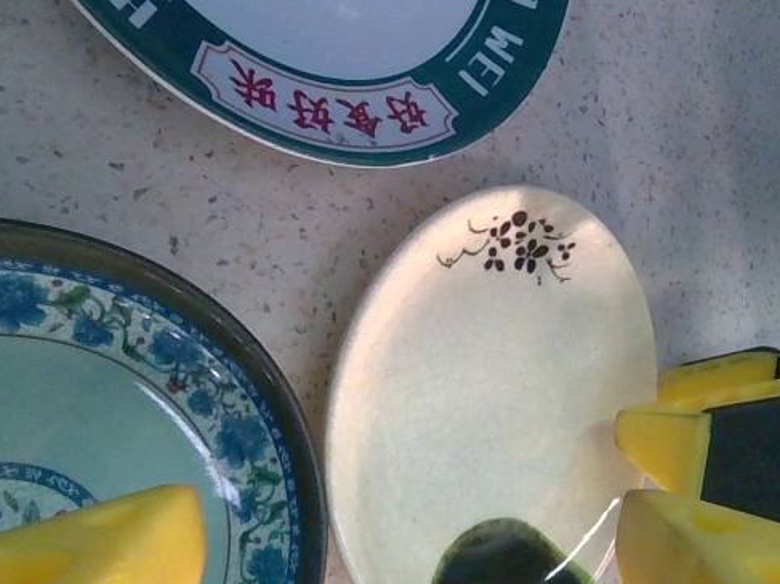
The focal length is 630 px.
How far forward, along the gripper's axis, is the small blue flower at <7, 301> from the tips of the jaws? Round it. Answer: 0.04 m.
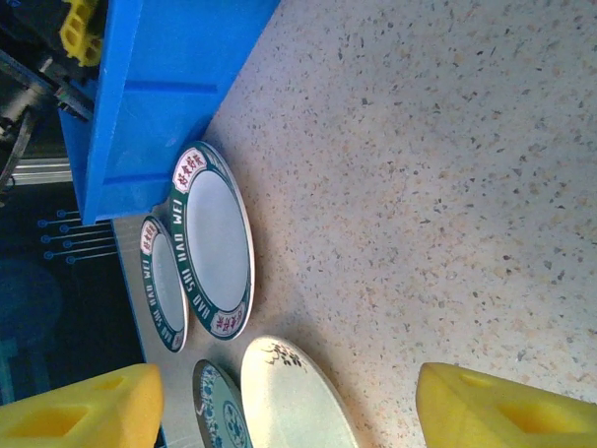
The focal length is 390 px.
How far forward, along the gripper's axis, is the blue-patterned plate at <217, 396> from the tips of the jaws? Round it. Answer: 0.24 m.
